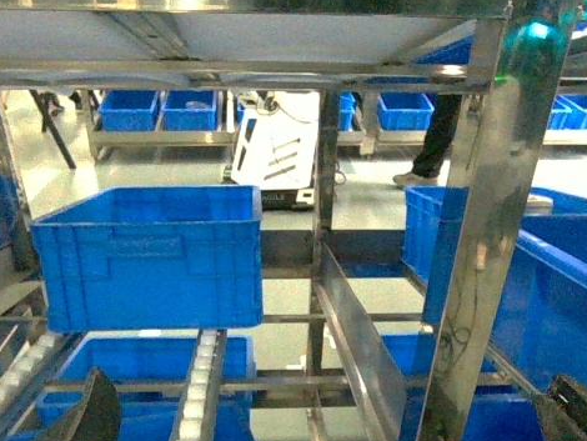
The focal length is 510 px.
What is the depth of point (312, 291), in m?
1.084
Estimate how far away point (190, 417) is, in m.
0.555
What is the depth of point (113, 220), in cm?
106.3
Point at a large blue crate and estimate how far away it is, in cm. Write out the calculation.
Pixel: (134, 256)
Edges: (41, 261), (259, 256)
Size in pixels = √((259 − 41)² + (261 − 256)²) = 218 px
Real size ≈ 30.2 cm
Distance from the camera = focal length × real size / size in pixels = 510 × 30.2 / 218 = 70.7 cm
